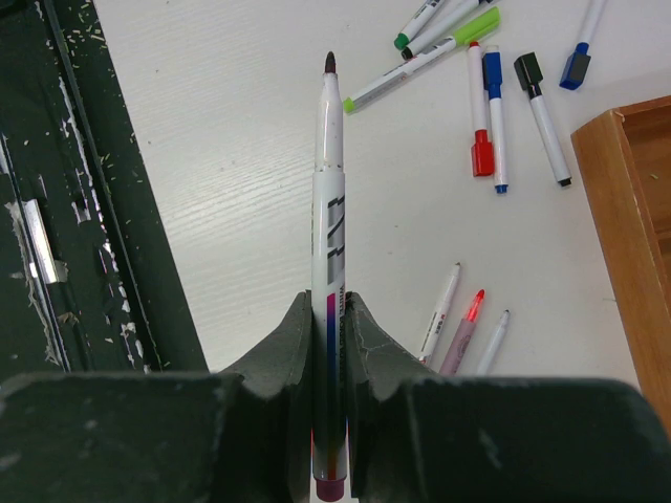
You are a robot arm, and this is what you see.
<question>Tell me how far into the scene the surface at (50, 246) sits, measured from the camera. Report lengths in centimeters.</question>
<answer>32.0 centimeters</answer>
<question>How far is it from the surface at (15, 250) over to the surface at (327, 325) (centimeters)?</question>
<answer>32.0 centimeters</answer>
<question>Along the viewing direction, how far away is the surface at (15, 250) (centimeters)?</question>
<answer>31.8 centimeters</answer>
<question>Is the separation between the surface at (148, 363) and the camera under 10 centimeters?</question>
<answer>nope</answer>
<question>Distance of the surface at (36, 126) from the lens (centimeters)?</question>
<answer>32.6 centimeters</answer>
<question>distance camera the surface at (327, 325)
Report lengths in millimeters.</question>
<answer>118 millimeters</answer>
